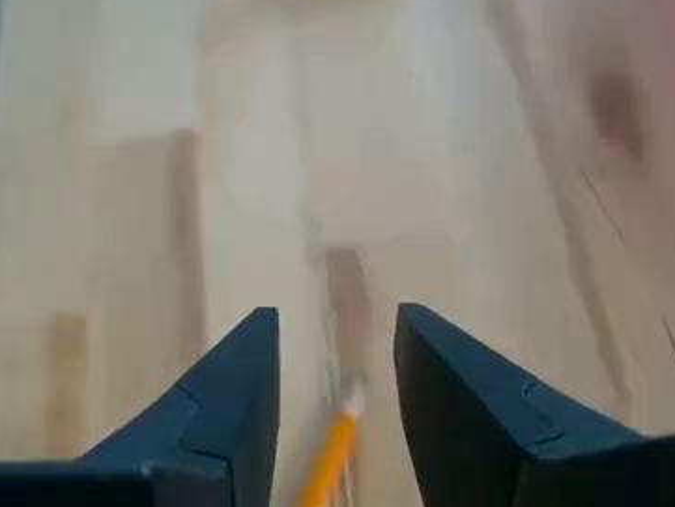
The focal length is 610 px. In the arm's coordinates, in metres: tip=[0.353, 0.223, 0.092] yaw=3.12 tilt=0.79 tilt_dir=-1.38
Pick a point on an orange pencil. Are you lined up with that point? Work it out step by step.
Orange pencil: at (343, 436)
Going straight down, the gripper lands at: (372, 402)
Error right in the picture ≈ -0.010 m
Error up in the picture ≈ -0.010 m
Picture right, in the arm's axes = (cos(yaw), sin(yaw)) = (cos(3.12), sin(3.12)) = (-1.000, 0.022)
Picture up, in the arm's axes = (-sin(yaw), cos(yaw)) = (-0.022, -1.000)
Move = error right × picture right + error up × picture up = -0.010 × (-1.000, 0.022) + (-0.010) × (-0.022, -1.000) = (0.010, 0.010) m
Goal = tip + move = (0.353, 0.223) + (0.010, 0.010) = (0.363, 0.233) m
Distance to move = √(0.010² + 0.010²) = 0.014 m
Lined up (within 0.02 m)? 0.014 < 0.02, so yes
